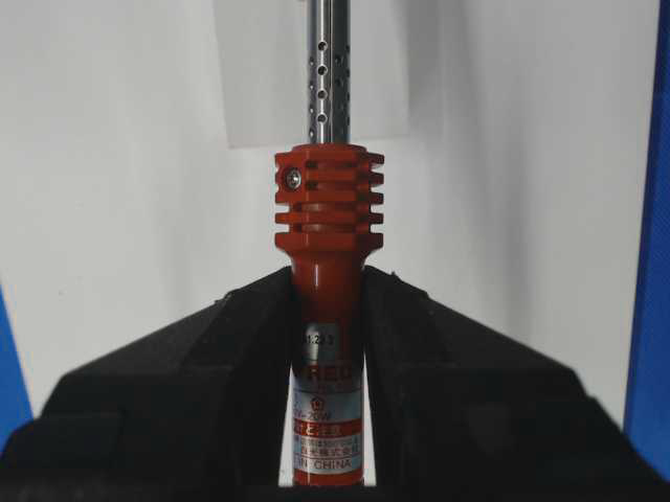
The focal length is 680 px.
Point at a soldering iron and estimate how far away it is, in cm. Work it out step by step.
Position in the image: (327, 315)
Opposite edges: (275, 243), (381, 243)
Span in the image = 381 - 275 = 106 px
True span ≈ 2.3 cm
Depth = focal length * true span / span in the image = 680 * 2.3 / 106 = 14.8 cm
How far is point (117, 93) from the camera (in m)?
0.216
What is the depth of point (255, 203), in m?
0.231
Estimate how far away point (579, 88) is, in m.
0.225
